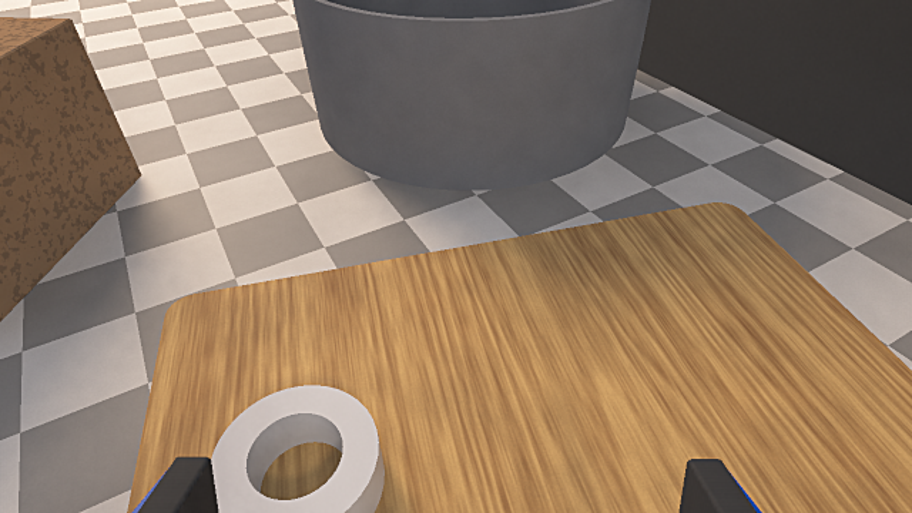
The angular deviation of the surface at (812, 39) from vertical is 0 deg.
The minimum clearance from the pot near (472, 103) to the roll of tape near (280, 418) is 16.2 cm.
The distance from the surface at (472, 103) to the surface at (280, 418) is 18.7 cm.
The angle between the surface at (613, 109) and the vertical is 2 deg.
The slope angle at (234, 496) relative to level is 0 deg.
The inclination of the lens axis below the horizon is 41 deg.
